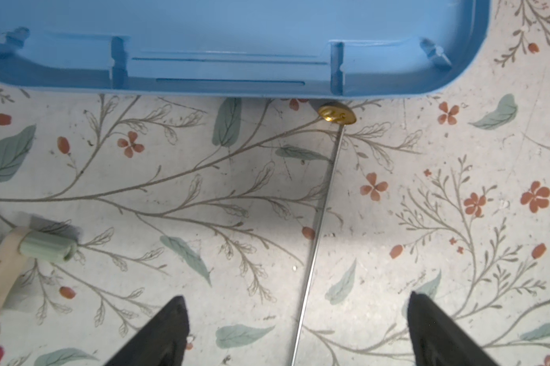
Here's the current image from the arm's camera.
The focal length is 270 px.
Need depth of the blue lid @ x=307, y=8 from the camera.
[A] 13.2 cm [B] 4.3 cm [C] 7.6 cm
A

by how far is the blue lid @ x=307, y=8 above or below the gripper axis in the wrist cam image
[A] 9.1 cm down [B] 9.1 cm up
B

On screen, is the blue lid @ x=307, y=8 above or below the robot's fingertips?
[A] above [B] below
A

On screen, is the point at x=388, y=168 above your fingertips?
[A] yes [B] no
A

